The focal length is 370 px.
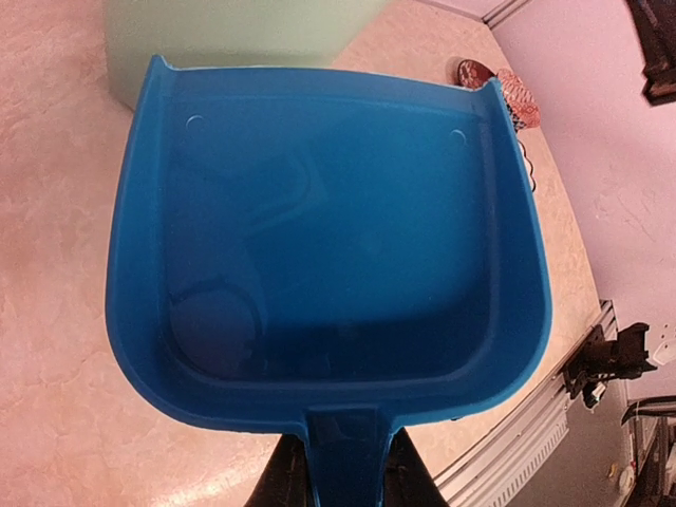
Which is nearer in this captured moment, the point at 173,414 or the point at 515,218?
the point at 173,414

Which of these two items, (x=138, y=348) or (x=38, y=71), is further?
(x=38, y=71)

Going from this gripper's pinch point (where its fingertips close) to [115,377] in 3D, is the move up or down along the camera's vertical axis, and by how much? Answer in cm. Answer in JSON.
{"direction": "down", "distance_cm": 4.7}

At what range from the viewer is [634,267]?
0.639 meters

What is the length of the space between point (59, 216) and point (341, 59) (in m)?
0.380

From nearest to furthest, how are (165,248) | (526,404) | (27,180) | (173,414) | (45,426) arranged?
(173,414), (165,248), (45,426), (27,180), (526,404)

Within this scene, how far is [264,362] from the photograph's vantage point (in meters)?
0.099

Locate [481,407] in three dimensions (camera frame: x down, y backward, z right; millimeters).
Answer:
(37, -81, 34)

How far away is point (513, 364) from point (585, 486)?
29.67 inches

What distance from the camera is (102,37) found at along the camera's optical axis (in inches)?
11.57

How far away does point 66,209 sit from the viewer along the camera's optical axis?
0.255 meters

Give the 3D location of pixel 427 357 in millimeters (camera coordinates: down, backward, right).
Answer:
(30, -103, 26)

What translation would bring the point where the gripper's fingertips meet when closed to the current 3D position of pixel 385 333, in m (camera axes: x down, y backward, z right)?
(-0.028, -0.010, 0.012)

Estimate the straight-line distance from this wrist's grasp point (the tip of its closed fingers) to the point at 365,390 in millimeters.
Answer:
16

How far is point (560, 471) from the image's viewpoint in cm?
48.7

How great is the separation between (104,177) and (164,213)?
0.782 ft

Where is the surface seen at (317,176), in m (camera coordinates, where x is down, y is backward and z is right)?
(-0.023, -0.111, -0.006)

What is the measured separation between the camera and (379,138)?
11.5 cm

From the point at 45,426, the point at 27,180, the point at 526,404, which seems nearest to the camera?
the point at 45,426

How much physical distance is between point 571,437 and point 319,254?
67.3 centimetres

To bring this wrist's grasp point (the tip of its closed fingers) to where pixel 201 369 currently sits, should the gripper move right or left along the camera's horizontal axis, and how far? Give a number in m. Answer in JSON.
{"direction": "left", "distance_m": 0.040}

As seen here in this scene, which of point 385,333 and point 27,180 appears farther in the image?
point 27,180

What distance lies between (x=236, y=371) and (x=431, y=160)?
0.289ft

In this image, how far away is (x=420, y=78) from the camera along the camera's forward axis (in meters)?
0.518

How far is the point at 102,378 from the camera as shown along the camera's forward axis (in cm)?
24.3

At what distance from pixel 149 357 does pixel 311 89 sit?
0.311 feet

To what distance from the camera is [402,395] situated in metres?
0.090
